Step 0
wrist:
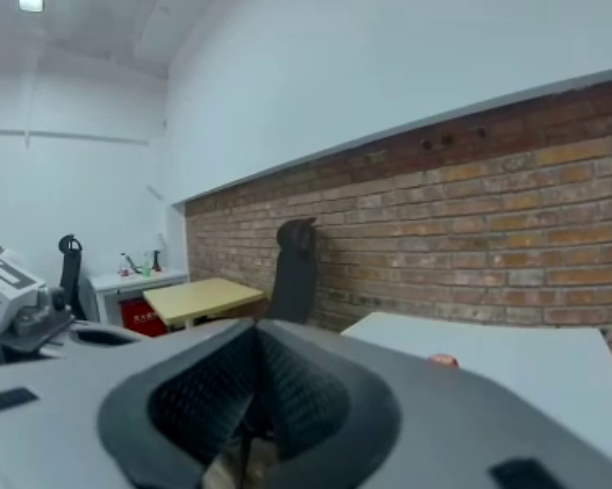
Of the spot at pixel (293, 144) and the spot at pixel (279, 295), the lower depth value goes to the spot at pixel (293, 144).
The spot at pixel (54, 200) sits 1.34 meters from the camera.
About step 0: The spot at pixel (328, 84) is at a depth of 0.85 meters.
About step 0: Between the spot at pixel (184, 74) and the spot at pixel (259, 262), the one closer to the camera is the spot at pixel (259, 262).
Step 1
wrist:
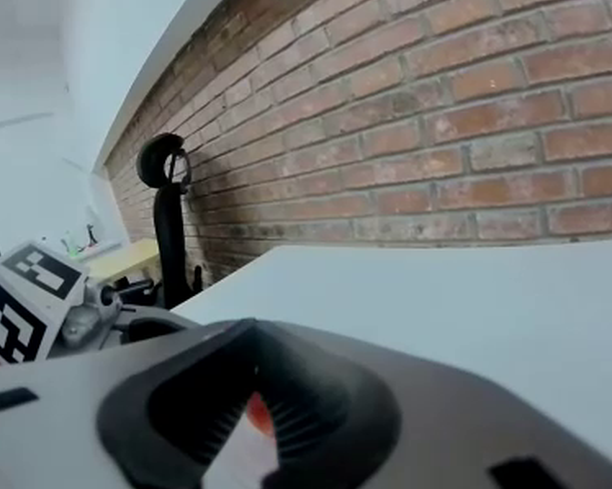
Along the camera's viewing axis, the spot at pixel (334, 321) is 0.35 meters out.
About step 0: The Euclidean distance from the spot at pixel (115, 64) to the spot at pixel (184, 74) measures 0.80 meters.
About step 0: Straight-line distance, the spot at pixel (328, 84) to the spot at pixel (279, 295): 0.95 meters.
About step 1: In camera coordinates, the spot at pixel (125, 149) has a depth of 1.19 meters.
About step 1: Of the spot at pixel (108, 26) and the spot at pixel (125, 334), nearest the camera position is the spot at pixel (125, 334).
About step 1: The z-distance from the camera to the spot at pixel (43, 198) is 1.29 meters.
